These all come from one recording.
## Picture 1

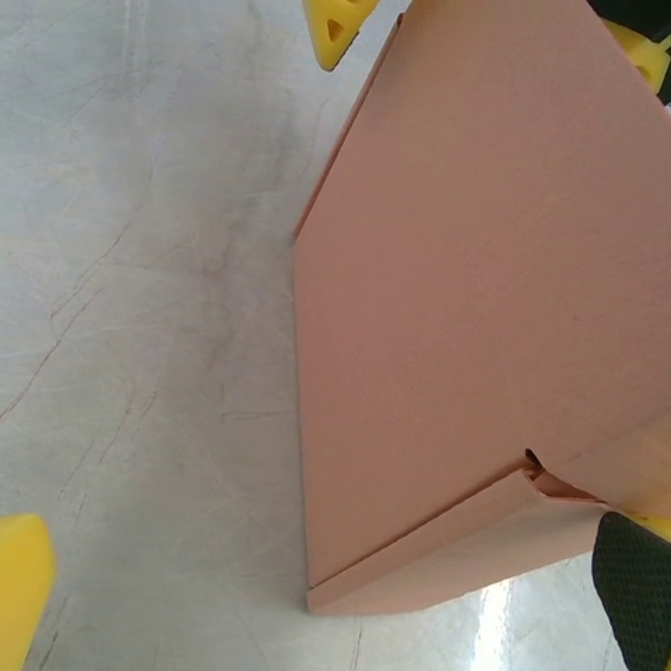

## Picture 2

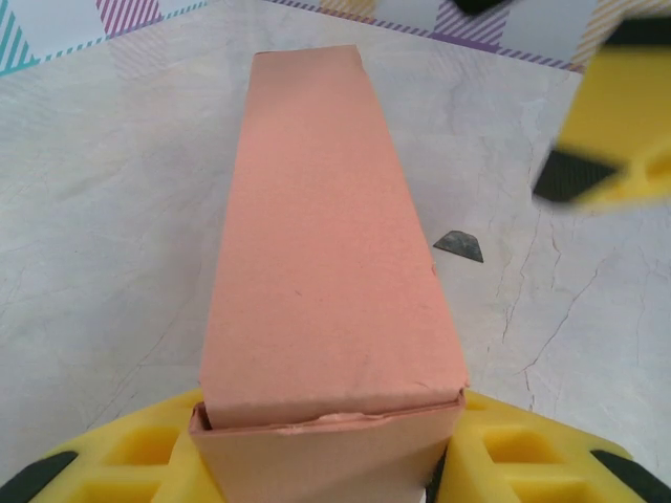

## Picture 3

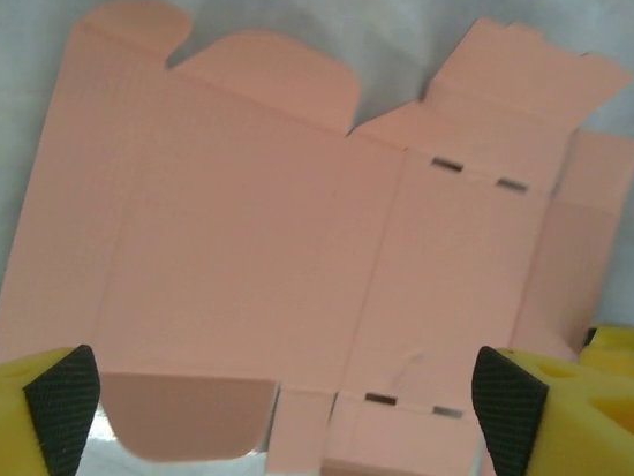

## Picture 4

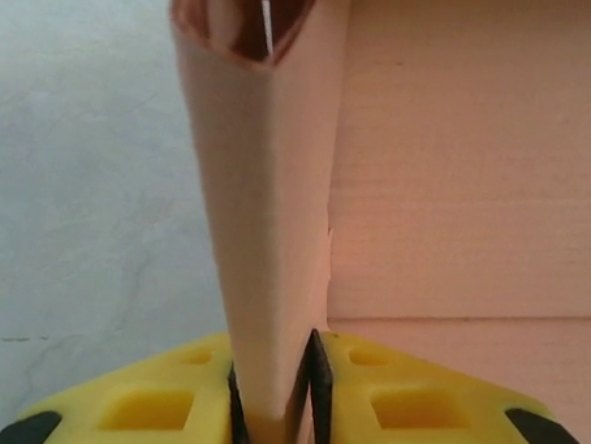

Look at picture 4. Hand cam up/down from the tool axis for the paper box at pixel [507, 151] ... up
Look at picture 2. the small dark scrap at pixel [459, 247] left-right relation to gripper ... right
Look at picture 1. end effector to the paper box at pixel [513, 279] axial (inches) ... 1.2
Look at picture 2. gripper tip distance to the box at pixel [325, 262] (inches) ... 1.5
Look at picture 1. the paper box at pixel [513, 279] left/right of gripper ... right
